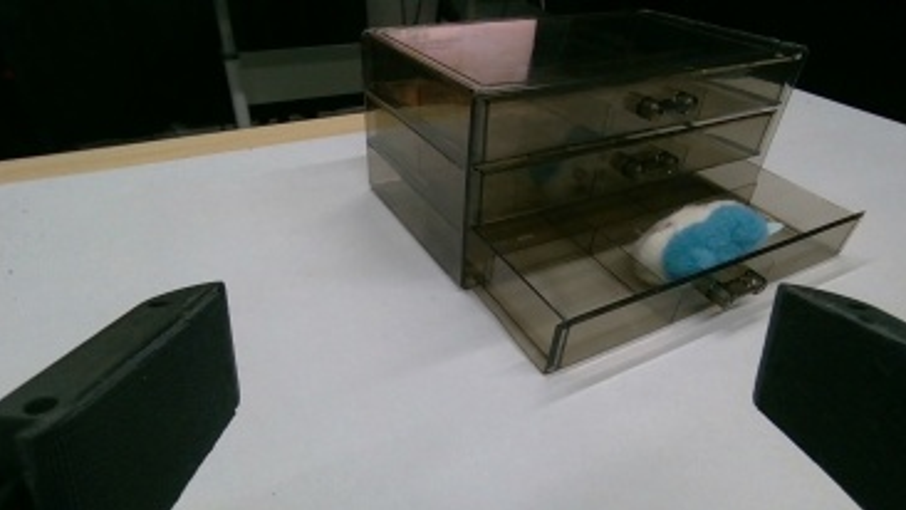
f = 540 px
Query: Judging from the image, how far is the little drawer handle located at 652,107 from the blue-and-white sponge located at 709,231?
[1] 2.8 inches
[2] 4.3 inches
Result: 1
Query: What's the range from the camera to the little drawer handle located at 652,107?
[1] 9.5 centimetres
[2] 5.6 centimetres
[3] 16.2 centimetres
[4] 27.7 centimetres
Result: 4
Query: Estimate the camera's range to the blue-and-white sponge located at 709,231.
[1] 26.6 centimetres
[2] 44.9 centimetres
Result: 1
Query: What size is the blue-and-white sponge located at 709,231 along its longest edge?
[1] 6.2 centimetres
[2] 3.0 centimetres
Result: 1
